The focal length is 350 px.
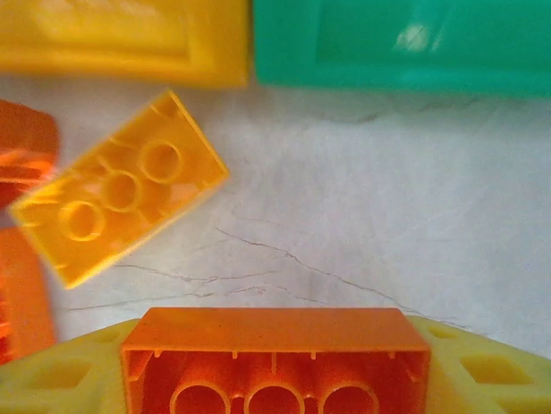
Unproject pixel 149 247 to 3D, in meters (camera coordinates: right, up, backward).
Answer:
(-0.047, -0.015, -0.130)

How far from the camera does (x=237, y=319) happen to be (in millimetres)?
90

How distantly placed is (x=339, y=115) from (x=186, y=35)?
0.06 m

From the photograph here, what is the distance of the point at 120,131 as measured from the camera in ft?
0.35

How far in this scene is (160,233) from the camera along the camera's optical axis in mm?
130

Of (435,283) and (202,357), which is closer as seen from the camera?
(202,357)

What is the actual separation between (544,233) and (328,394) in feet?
0.34

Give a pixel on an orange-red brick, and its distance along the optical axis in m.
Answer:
(274, 348), 0.075 m

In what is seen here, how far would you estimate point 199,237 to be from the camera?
13.0 cm

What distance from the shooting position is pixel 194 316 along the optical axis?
9.0 centimetres

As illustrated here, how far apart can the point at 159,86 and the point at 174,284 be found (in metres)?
0.07

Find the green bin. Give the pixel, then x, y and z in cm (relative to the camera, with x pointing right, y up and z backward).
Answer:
[405, 43], at (3.1, 3.9, -8.4)

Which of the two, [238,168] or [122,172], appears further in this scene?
[238,168]

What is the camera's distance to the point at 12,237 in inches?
4.58

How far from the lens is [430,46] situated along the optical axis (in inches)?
3.31

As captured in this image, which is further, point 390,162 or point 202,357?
point 390,162

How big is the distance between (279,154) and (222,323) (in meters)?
0.06

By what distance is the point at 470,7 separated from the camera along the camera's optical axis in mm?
79

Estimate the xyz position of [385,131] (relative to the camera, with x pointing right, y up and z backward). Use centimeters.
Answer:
(3.9, 2.7, -12.6)
